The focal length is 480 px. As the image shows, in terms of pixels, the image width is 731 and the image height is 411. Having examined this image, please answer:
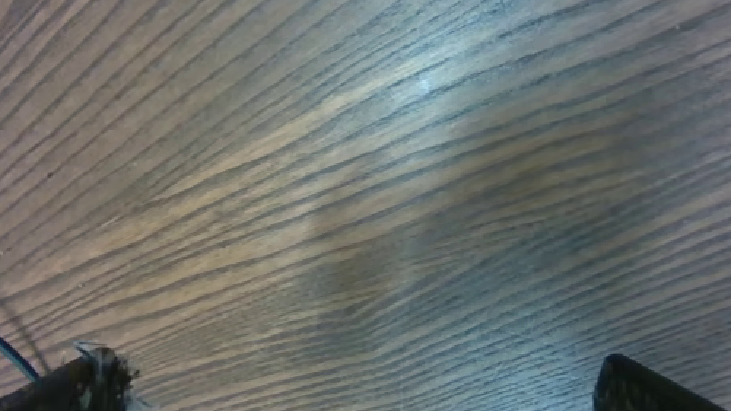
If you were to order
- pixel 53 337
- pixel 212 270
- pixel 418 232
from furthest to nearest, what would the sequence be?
pixel 53 337
pixel 212 270
pixel 418 232

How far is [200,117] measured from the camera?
0.606ft

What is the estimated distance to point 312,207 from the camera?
17.9cm

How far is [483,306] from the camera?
0.555ft

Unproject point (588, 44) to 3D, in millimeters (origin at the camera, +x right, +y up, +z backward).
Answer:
(69, 50, -145)

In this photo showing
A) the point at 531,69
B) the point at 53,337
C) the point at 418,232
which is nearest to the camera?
the point at 531,69

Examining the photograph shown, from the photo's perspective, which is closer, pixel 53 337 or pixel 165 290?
pixel 165 290

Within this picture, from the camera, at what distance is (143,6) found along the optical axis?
18.2 cm

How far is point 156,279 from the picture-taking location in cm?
20.5

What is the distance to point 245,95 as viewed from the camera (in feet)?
0.584

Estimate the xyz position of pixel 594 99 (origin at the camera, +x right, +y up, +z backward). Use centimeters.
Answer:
(7.2, 3.3, -14.7)

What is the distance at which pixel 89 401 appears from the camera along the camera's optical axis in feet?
0.265

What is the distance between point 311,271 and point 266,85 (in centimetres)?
7.3

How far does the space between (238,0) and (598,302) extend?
0.542 ft

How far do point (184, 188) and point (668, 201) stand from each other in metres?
0.175

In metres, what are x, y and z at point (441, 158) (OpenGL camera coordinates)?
(0.026, 0.016, -0.163)

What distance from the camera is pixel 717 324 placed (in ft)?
0.492

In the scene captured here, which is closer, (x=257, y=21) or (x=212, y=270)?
(x=257, y=21)

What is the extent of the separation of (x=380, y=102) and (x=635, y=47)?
81mm

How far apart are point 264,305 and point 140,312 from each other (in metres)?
0.062

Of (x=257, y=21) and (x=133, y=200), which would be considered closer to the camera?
(x=257, y=21)

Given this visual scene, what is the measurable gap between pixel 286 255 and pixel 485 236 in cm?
7.6

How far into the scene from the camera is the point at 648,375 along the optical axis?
8.1 cm
